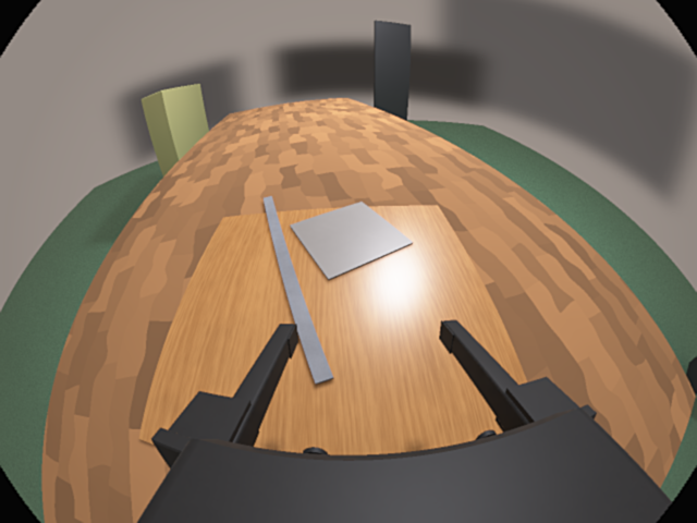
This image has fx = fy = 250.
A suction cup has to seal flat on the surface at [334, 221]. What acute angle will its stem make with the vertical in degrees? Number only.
0

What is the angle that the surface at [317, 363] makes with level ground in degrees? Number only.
0

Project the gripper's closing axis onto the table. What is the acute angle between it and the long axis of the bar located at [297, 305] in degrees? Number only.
68

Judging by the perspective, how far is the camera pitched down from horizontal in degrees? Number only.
43

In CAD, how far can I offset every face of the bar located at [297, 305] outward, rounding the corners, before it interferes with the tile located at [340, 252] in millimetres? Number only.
12

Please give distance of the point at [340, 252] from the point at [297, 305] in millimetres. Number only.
80

